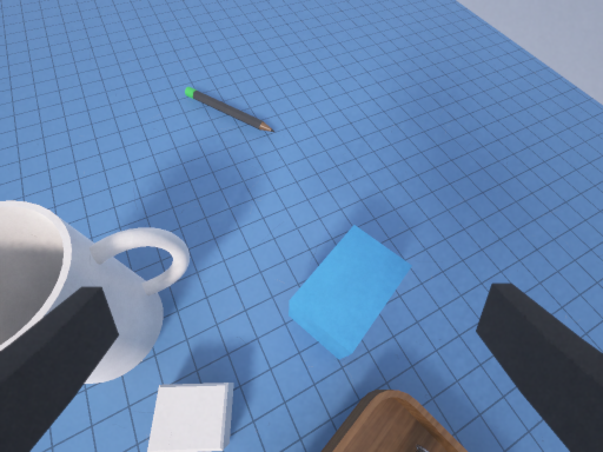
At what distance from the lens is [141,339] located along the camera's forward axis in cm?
18.4

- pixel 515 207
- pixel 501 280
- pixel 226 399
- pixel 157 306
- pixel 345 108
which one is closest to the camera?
pixel 226 399

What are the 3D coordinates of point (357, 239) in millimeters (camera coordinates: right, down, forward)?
(38, 9, 197)

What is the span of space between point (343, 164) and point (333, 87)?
11.4 centimetres

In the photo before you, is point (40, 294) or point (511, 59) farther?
point (511, 59)

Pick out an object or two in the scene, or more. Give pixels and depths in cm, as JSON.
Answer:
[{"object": "pencil", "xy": [227, 110], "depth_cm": 30.2}, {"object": "mug", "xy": [83, 266], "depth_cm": 12.8}, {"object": "block", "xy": [192, 418], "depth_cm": 16.3}]

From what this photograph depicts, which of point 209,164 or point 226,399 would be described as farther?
point 209,164

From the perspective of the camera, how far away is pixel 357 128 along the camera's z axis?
1.018ft

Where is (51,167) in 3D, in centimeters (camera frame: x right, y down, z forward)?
(-22.9, -5.3, 26.8)

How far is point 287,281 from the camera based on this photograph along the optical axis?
228 mm

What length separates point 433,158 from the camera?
296 millimetres

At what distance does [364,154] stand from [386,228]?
8.4 cm

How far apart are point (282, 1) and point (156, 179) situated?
340 mm

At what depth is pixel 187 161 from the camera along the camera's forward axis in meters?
0.279

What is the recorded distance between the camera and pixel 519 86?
35.8 cm

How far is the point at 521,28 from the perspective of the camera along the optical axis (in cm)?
203.9

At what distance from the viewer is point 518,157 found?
0.991ft

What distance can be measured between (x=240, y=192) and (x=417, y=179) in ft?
0.551
